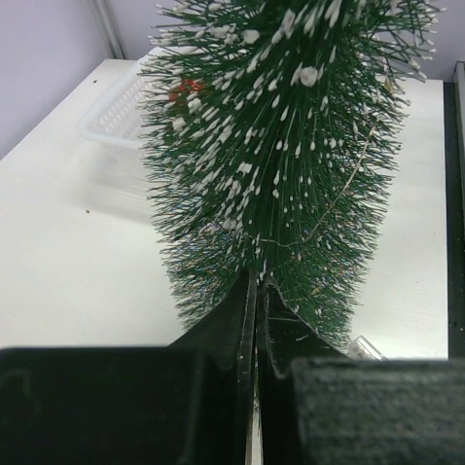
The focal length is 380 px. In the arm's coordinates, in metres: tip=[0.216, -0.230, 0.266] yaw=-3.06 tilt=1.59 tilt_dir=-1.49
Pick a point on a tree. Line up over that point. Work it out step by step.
Tree: at (274, 101)
Where the gripper would land: (255, 282)
Error right in the image ≈ 0.014 m
Error up in the image ≈ 0.014 m
Image right, in the arm's axes = (cos(yaw), sin(yaw)) = (cos(-3.06), sin(-3.06)) = (-0.997, -0.082)
Image up, in the arm's axes = (-sin(yaw), cos(yaw)) = (0.082, -0.997)
Move = error right · image right + error up · image up = 0.014 · (-0.997, -0.082) + 0.014 · (0.082, -0.997) = (-0.013, -0.015) m
New position = tip + move = (0.216, -0.230) + (-0.013, -0.015) = (0.203, -0.245) m
Distance to move = √((-0.013)² + (-0.015)²) = 0.01985 m
Lined up to begin with (within 0.02 m)? 0.01985 < 0.02, so yes
